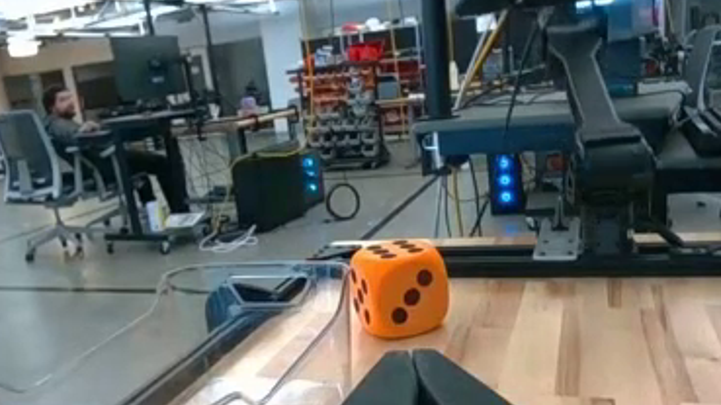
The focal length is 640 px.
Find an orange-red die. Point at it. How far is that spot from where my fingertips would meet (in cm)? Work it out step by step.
Where the fingertips would meet: pixel (414, 373), depth ≈ 11.0 cm
Orange-red die: pixel (399, 282), depth ≈ 60.6 cm
Forward = object depth - fingertip depth = 60.6 - 11.0 = 49.6 cm
Right of the fingertips ≈ 3.2 cm
Down from the fingertips ≈ 0.0 cm
Straight-line distance = √(forward² + right² + down²) = √(49.6² + 3.2² + 0.0²) = 49.7 cm
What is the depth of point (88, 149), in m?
4.39
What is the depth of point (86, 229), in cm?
488.8
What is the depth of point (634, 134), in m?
0.68
